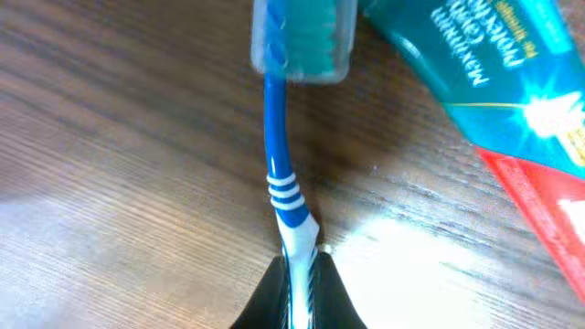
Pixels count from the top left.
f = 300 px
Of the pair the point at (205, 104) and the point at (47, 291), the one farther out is the point at (47, 291).
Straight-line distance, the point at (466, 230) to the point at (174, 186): 0.096 m.
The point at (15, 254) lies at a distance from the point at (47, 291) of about 0.020 m.
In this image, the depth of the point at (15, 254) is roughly 0.126 m.
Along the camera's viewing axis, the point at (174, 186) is 0.103 m out.
